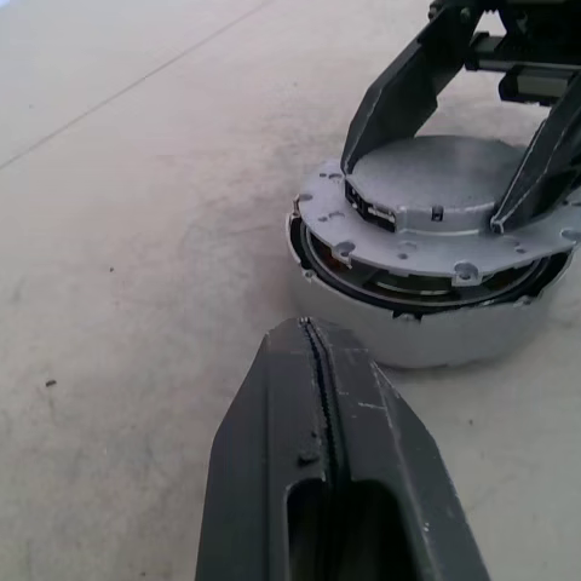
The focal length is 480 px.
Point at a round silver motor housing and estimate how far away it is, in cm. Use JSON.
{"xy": [400, 260], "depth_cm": 12.8}
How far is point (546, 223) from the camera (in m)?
0.133
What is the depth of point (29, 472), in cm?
13.0
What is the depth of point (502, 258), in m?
0.124
